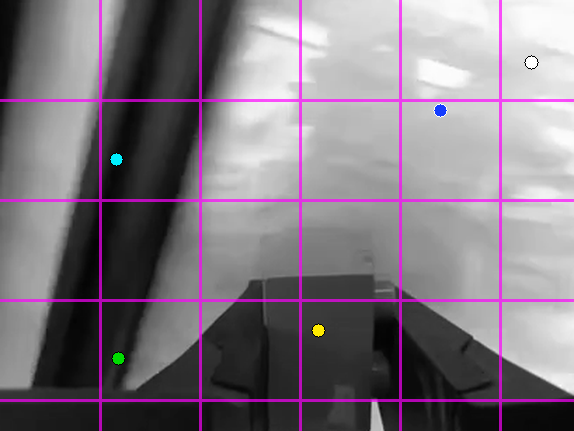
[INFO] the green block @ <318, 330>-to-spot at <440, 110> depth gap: 0.033m.
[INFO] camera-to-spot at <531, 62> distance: 0.108m.
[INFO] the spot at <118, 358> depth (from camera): 0.128m.
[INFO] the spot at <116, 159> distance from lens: 0.112m.
